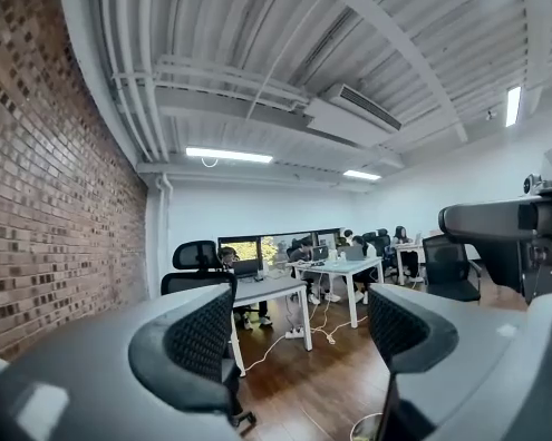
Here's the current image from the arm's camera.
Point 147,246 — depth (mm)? 2779 millimeters from the camera.
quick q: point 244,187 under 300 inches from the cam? Yes.
